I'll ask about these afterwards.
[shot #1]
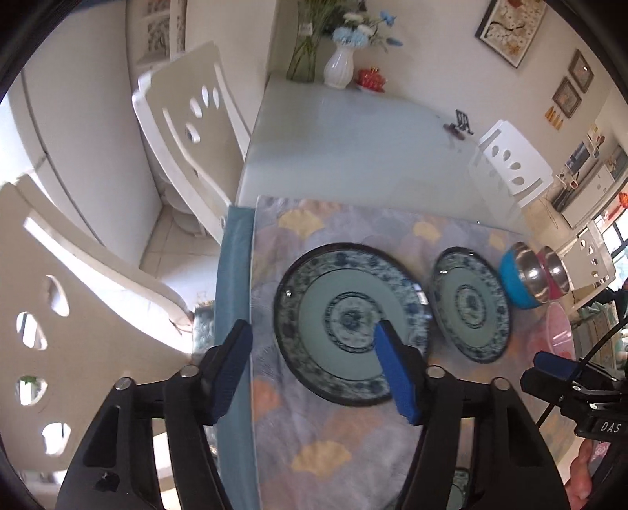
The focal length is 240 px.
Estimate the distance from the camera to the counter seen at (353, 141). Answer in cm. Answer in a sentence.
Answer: The camera is 44.3 centimetres from the counter seen at (353, 141).
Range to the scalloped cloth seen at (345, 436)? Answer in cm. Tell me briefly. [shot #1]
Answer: Roughly 18.1 centimetres from the viewpoint.
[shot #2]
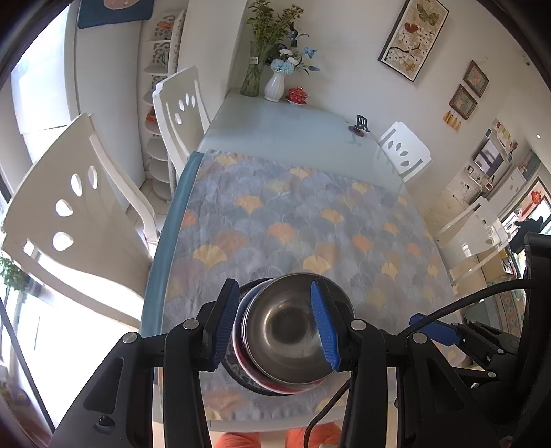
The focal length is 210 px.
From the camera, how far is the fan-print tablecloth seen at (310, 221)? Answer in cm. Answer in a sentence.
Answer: I'd say 44.8 centimetres.
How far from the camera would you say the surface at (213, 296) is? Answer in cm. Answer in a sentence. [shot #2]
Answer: I'd say 30.1 centimetres.
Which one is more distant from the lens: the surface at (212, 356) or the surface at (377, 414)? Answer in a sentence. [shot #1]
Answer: My answer is the surface at (377, 414).
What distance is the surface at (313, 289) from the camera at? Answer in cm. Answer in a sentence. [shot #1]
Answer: The depth is 25.0 centimetres.
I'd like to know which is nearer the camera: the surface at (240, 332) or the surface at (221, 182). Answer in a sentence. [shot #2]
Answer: The surface at (240, 332) is nearer the lens.
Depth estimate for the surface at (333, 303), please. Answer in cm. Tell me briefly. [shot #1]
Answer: Approximately 24.7 centimetres.
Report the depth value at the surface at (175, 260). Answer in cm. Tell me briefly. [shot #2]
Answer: Close to 31.4 centimetres.
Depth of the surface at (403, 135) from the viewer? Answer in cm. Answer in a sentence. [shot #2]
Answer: It's 85.8 centimetres away.
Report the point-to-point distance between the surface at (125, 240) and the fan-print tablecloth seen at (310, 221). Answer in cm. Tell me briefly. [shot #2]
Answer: Estimated: 46.9 centimetres.
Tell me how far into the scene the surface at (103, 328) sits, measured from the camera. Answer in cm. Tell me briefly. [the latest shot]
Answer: Somewhere near 34.0 centimetres.
